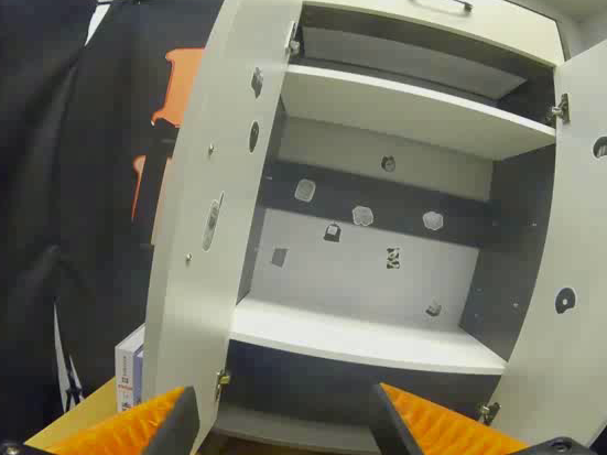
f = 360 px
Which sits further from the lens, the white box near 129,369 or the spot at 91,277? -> spot at 91,277
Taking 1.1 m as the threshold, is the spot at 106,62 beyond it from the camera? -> No
